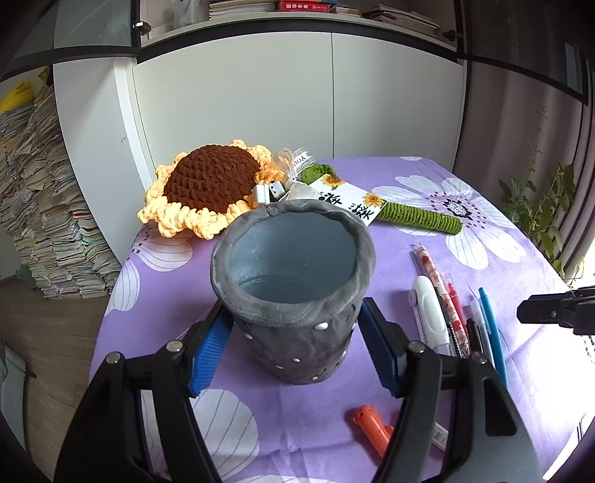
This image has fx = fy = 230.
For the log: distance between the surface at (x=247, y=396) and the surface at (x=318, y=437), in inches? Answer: My estimate is 2.2 inches.
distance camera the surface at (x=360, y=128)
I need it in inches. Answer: Approximately 23.5 inches.
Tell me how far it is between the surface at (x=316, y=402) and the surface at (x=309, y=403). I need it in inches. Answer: The distance is about 0.2 inches.
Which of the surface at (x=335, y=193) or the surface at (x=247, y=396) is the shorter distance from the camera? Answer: The surface at (x=247, y=396) is closer.
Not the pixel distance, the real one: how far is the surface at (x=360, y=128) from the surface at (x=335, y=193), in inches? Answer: Just about 18.1 inches.
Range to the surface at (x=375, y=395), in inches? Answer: About 4.8 inches from the camera.
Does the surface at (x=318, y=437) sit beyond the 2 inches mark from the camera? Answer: Yes
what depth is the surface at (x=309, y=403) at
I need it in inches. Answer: It's roughly 4.8 inches from the lens.
